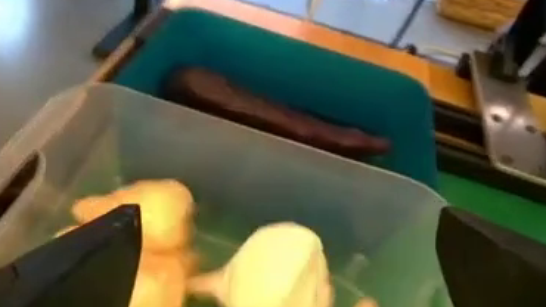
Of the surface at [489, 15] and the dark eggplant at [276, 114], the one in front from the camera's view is the dark eggplant at [276, 114].
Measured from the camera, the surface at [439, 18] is 247.8 centimeters away.
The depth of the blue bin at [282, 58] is 32.8 centimeters.
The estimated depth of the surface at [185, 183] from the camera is 26.6 centimeters.
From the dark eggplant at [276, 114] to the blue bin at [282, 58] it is 4.0 centimeters.
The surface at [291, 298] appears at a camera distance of 21.3 centimeters.
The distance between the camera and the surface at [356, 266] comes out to 27.5 centimeters.
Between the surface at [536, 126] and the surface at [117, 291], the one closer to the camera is the surface at [117, 291].
